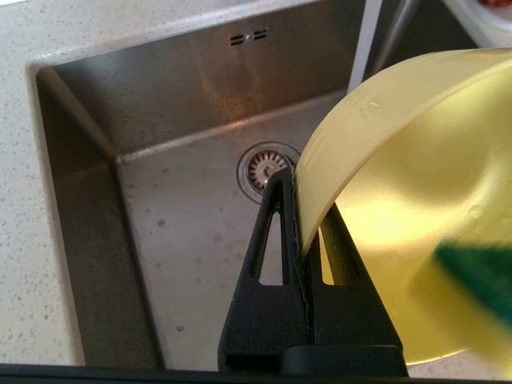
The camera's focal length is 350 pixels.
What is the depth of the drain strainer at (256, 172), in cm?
59.3
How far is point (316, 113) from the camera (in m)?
0.60
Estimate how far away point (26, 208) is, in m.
0.31
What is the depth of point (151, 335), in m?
0.45
